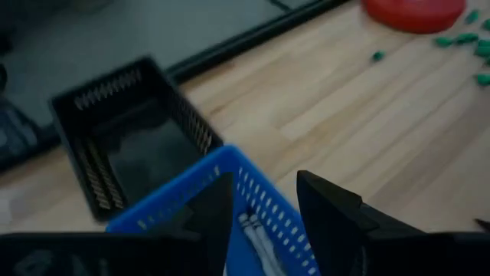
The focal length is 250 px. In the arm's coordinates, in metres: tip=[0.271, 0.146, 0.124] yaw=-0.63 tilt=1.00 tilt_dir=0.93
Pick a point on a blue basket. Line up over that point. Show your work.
Blue basket: at (256, 195)
Where the gripper would land: (257, 251)
Offset right in the image: about -0.001 m
Offset up in the image: about 0.037 m
Image right, in the arm's axes = (cos(yaw), sin(yaw)) = (cos(-0.63), sin(-0.63)) = (0.808, -0.589)
Image up, in the arm's axes = (-sin(yaw), cos(yaw)) = (0.589, 0.808)
Move = offset right * image right + offset up * image up = -0.001 * (0.808, -0.589) + 0.037 * (0.589, 0.808) = (0.021, 0.030) m
Target = tip + move = (0.271, 0.146) + (0.021, 0.030) = (0.292, 0.176) m
Length of the move = sqrt(0.021^2 + 0.030^2) = 0.037 m
Lined up before the move (within 0.02 m)? 0.037 >= 0.02, so no
